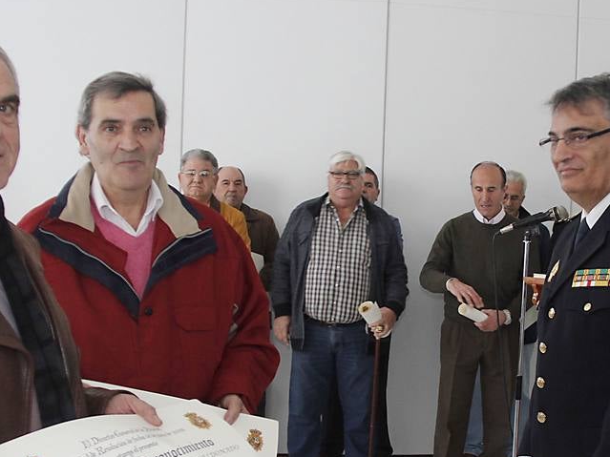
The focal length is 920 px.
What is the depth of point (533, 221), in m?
3.66
